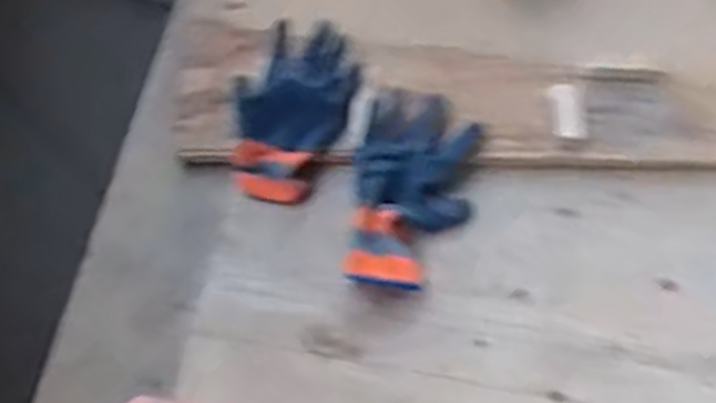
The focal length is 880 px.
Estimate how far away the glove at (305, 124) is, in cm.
80.0
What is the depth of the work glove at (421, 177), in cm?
78.9
